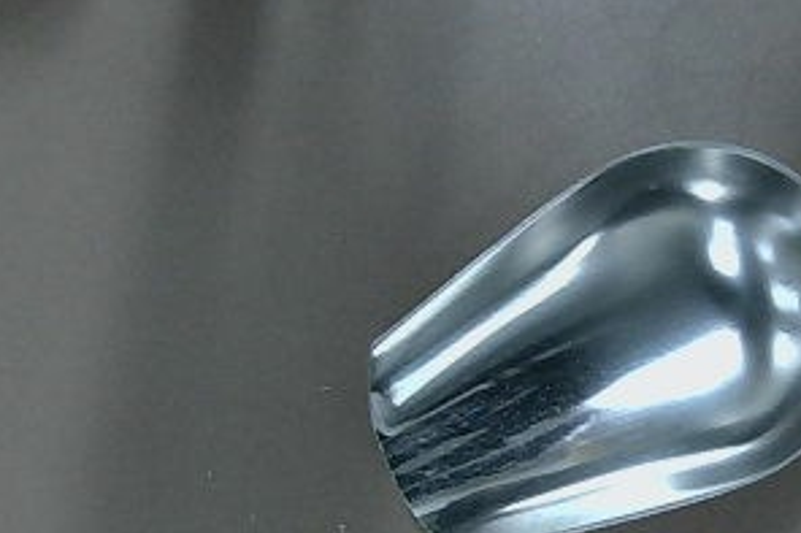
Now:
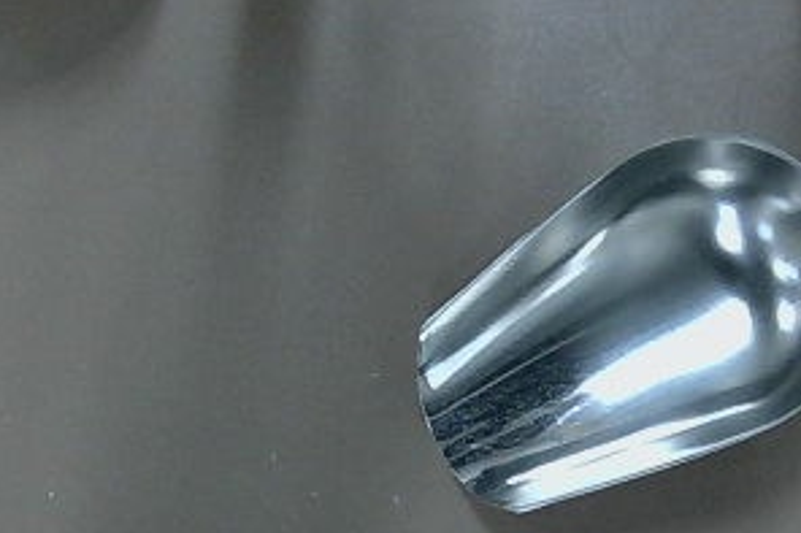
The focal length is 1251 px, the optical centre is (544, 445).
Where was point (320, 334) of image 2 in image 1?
[268, 339]
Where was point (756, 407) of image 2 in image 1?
[745, 450]
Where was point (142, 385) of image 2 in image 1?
[69, 388]
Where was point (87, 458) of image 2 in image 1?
[7, 466]
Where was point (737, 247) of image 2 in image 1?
[732, 269]
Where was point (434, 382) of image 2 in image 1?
[393, 399]
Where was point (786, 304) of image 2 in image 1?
[783, 336]
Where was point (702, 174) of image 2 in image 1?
[696, 185]
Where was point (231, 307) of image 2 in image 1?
[170, 304]
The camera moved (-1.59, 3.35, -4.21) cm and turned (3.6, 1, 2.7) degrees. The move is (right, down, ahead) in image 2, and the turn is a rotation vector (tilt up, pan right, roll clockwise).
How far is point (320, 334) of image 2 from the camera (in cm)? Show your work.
In image 1: (268, 339)
Lens distortion: small
With the camera's turn undone = (268, 339) rotated by (-3.6, -1, -2.7) degrees = (243, 431)
Parallax in y = 431 - 334 = 97 px
Pixels from centre = 431 - 445 = -14 px
Depth = (focal length × move down - pixels from centre × move ahead) / parallax = (1251 × 3.35 - (-14) × (-4.21)) / 97 = (4190.85 - 58.94) / 97 = 4131.91 / 97 = 42.6 cm
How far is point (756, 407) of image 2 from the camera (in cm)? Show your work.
In image 1: (745, 450)
Lens distortion: small
With the camera's turn undone = (745, 450) rotated by (-3.6, -1, -2.7) degrees = (725, 520)
Parallax in y = 520 - 407 = 113 px
Pixels from centre = 520 - 445 = 75 px
Depth = (focal length × move down - pixels from centre × move ahead) / parallax = (1251 × 3.35 - 75 × (-4.21)) / 113 = (4190.85 - (-315.75)) / 113 = 4506.6 / 113 = 39.9 cm
